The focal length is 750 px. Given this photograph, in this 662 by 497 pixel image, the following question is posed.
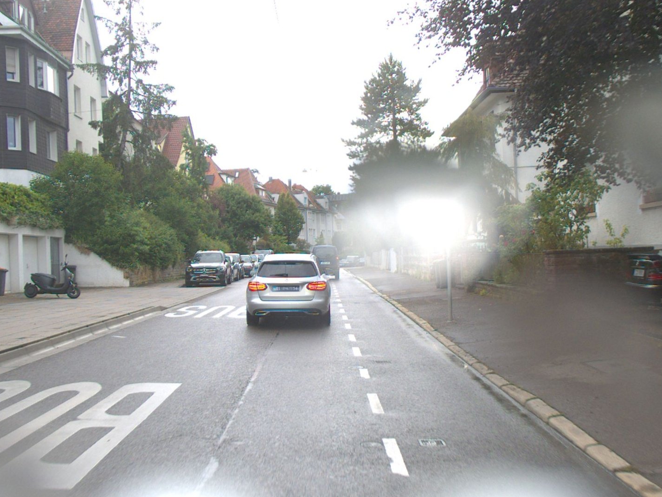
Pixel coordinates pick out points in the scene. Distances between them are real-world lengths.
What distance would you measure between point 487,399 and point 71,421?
4.06m

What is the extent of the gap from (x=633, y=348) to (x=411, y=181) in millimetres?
59149

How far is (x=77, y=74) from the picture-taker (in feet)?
141

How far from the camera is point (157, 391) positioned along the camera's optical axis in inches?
317

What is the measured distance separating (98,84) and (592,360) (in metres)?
43.6

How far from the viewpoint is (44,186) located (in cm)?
3403

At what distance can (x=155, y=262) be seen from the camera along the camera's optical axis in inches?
1475

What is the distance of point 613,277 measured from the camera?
44.9ft

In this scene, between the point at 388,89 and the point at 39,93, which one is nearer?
the point at 39,93

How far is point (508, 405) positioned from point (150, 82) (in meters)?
37.3

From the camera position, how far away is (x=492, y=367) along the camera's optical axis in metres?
9.43

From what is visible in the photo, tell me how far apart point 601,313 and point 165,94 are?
32.9 metres

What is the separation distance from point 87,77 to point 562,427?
43.6m

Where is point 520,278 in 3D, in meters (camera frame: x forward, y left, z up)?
(17.97, -4.55, -0.68)

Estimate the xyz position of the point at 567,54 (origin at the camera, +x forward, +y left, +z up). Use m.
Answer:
(9.41, -2.98, 2.33)

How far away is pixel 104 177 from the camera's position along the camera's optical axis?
33406mm

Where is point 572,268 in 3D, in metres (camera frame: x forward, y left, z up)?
(14.25, -4.60, -0.37)

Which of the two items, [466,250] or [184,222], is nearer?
[466,250]

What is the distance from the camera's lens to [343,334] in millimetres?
13991

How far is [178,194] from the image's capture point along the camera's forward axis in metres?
49.5

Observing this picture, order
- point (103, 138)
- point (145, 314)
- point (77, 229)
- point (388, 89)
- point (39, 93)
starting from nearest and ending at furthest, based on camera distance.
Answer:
1. point (145, 314)
2. point (77, 229)
3. point (39, 93)
4. point (103, 138)
5. point (388, 89)

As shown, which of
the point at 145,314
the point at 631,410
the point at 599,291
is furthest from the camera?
the point at 145,314
